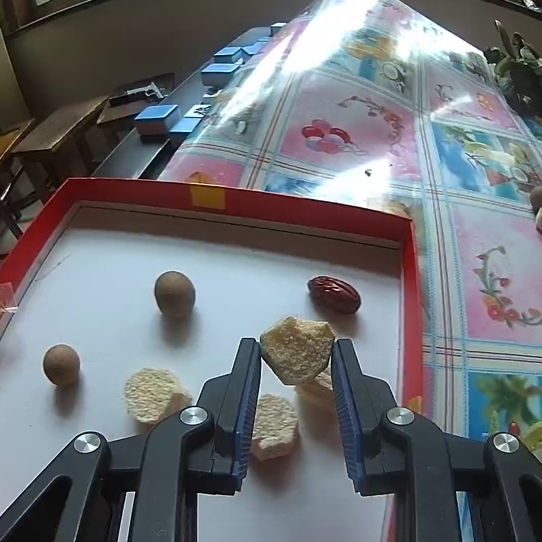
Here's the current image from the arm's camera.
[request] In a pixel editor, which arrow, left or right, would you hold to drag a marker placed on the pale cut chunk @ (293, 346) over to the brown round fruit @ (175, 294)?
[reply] left
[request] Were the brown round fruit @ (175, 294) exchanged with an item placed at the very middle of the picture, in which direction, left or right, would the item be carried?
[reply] left
